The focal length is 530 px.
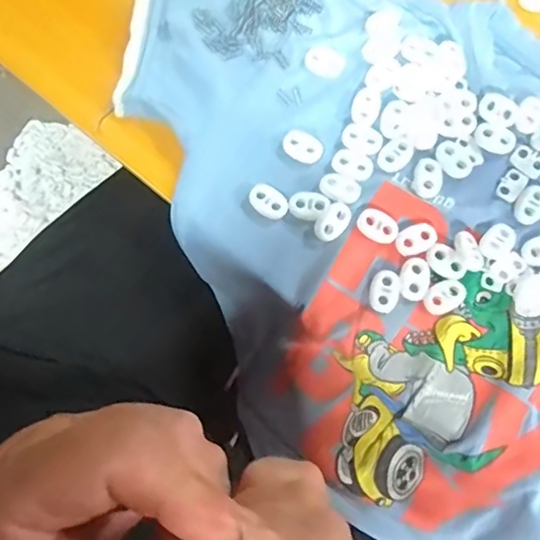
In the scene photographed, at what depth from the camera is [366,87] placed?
0.978 feet

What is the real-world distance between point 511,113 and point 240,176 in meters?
0.153

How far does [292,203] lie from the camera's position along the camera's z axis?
286 millimetres

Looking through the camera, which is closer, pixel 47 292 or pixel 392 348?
pixel 392 348

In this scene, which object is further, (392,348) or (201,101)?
(201,101)

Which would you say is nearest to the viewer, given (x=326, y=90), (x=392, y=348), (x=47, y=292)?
(x=392, y=348)

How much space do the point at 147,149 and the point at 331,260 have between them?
120 mm

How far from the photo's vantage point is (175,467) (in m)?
0.144

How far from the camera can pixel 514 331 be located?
0.891 feet

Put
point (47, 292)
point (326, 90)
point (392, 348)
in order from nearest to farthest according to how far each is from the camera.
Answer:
point (392, 348) → point (326, 90) → point (47, 292)

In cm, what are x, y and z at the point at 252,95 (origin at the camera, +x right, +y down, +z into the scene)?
(-1.0, -9.9, 30.1)

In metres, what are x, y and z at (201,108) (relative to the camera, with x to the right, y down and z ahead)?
(-0.038, -0.091, 0.300)

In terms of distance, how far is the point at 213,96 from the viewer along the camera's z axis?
0.302 metres

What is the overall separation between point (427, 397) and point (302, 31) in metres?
0.215

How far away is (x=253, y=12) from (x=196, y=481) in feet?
0.878

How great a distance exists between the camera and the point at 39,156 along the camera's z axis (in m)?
0.828

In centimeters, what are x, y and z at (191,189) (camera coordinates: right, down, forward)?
(-4.3, -4.4, 29.3)

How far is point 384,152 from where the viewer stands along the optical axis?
11.44 inches

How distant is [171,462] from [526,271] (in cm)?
21.3

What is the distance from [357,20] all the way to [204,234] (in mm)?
154

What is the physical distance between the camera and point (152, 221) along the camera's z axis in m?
0.350

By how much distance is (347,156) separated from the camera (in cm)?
29.1

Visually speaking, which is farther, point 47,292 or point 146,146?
point 47,292
